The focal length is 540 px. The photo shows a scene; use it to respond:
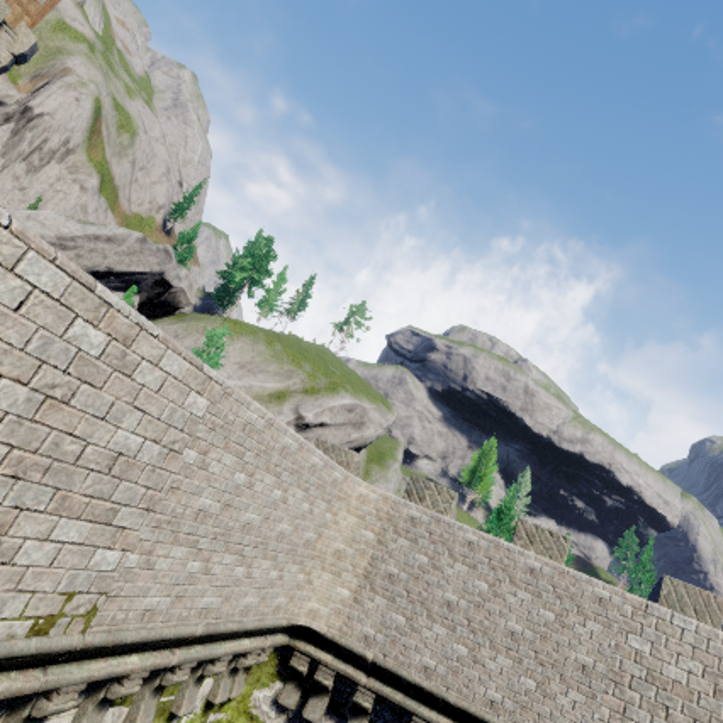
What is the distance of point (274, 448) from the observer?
7.22 m

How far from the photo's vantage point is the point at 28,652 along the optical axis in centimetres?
464

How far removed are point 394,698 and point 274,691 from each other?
7.22ft

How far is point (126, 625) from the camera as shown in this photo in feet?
18.8

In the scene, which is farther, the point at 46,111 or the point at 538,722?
the point at 46,111

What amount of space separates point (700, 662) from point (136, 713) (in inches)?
312

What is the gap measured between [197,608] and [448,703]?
4.69 metres

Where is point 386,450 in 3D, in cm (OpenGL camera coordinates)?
(366, -1148, -7257)

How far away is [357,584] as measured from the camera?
1002cm

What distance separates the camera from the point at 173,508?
18.9 ft

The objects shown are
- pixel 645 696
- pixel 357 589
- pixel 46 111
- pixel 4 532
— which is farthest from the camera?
pixel 46 111

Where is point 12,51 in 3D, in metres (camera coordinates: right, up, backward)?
(-21.54, 19.48, -35.03)

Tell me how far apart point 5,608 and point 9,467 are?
116 centimetres

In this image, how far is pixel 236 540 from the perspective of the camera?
7.12 m

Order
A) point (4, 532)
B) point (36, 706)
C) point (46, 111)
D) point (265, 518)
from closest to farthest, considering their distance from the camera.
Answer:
point (4, 532) < point (36, 706) < point (265, 518) < point (46, 111)

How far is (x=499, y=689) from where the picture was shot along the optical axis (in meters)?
8.84

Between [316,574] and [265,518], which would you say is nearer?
[265,518]

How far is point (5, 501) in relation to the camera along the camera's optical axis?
4074mm

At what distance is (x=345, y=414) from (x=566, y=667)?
148 ft

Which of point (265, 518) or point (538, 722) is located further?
point (538, 722)

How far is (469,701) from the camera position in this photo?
29.2ft

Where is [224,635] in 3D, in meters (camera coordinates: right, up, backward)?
(-1.74, -3.57, -7.69)

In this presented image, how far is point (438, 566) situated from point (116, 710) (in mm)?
5070
